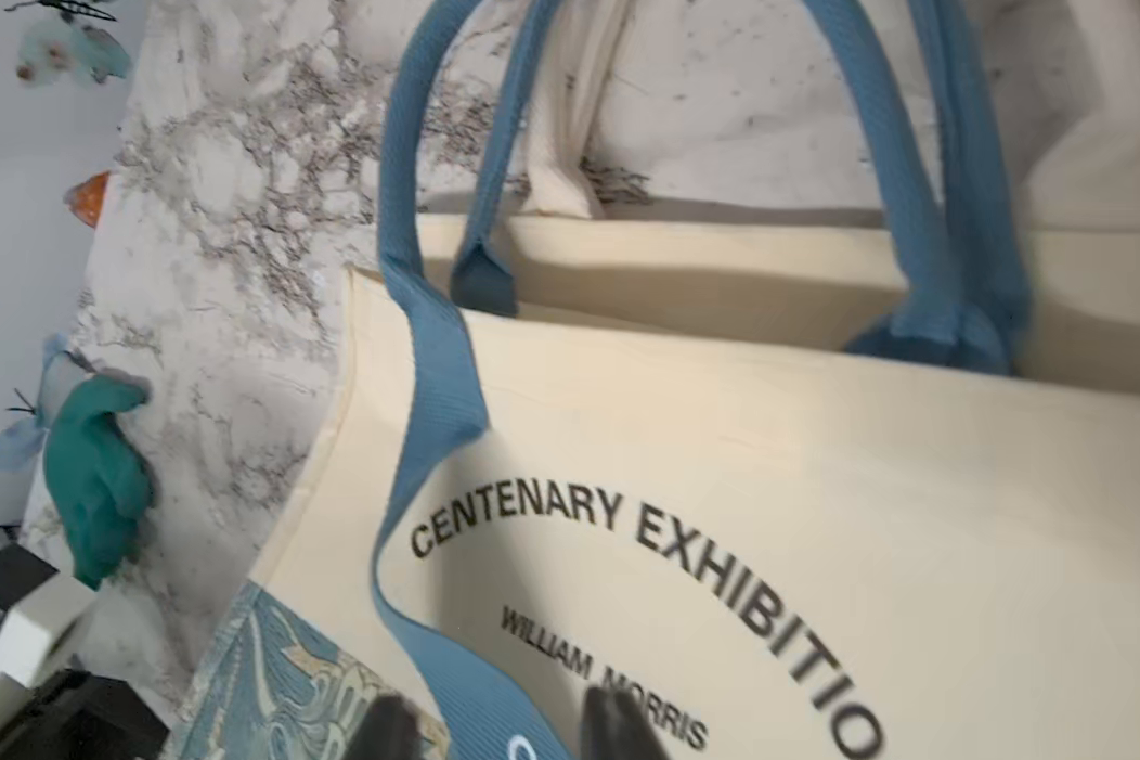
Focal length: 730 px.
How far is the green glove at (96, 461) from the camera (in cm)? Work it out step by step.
Real size ~ 14.6 cm
Endpoints: (92, 377), (102, 579)
Size in pixels = sqrt((102 - 92)**2 + (579 - 377)**2) = 202 px
Distance from the camera = focal length * real size / size in pixels = 730 * 14.6 / 202 = 52.8 cm
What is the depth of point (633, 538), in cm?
21.7
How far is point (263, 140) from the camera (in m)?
0.473
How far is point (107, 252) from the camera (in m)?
0.621
